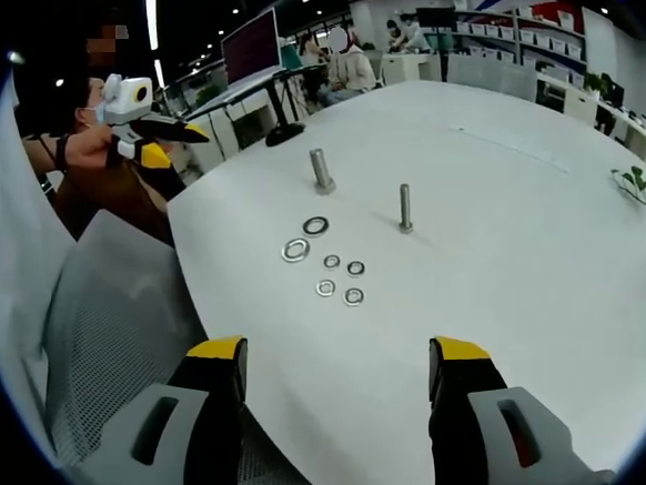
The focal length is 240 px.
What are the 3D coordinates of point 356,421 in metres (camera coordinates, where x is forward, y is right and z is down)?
(0.142, 0.026, 0.138)

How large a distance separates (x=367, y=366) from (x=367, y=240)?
0.142 meters

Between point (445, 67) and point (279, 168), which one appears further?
point (445, 67)

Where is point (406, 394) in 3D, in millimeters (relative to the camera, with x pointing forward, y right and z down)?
(147, 65, 118)

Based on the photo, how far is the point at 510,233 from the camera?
21.6cm

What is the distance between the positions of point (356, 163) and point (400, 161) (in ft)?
0.250

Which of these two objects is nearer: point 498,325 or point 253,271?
point 498,325

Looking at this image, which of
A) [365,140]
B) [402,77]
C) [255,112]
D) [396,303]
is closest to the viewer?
[396,303]

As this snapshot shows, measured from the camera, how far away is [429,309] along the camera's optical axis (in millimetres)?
192

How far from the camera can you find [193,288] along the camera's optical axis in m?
0.286

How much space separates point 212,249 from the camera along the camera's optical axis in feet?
1.094

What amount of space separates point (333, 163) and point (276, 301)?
27.9 centimetres

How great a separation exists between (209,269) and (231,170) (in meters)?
0.323

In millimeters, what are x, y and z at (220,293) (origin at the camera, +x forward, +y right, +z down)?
(267, -127, 63)

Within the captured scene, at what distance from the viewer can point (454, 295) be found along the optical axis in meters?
0.192

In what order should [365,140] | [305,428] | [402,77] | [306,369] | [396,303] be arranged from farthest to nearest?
1. [402,77]
2. [365,140]
3. [396,303]
4. [306,369]
5. [305,428]

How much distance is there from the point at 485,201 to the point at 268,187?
1.177 ft

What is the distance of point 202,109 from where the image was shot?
63.5 centimetres

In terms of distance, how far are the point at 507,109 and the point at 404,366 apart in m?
0.815

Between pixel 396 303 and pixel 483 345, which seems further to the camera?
pixel 396 303

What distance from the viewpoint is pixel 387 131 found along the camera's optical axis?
1.545ft

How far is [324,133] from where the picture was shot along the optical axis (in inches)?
21.39

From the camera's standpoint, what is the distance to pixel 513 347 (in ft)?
0.453
